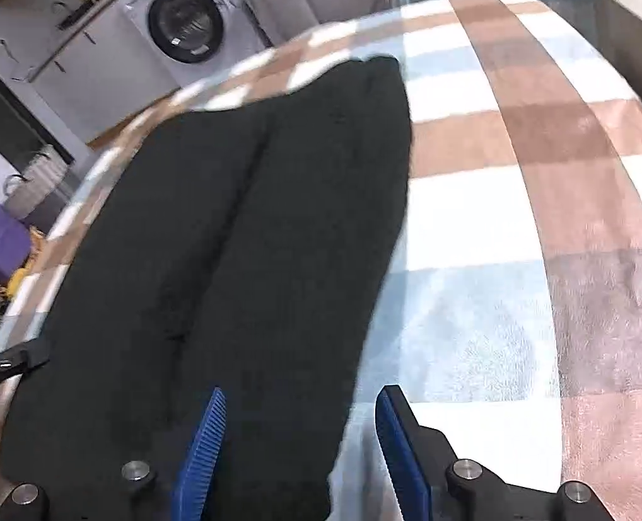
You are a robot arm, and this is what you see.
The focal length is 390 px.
Operator: What's the depth to the spot at pixel 544,318 in mm?
Robot: around 158 mm
Operator: Find the distance between the spot at pixel 516,421 and the camera. I need it in mm.
Robot: around 135 mm
Operator: As seen in the photo, which lies farther from the camera: the spot at pixel 588,293 or the spot at pixel 595,397?
Robot: the spot at pixel 588,293
Operator: How far do you reckon the spot at pixel 588,293 is from the spot at pixel 511,372 in mm?
Robot: around 61 mm
Operator: Is the spot at pixel 511,372 or is the spot at pixel 36,40 the farther one from the camera?
Robot: the spot at pixel 36,40
Operator: Say how far the spot at pixel 36,40 is from the spot at pixel 472,452. I need it in mm.
Robot: around 3806 mm
Operator: Tell me the distance from the viewpoint to the spot at pixel 472,452. I need it in mm.
Robot: around 134 mm
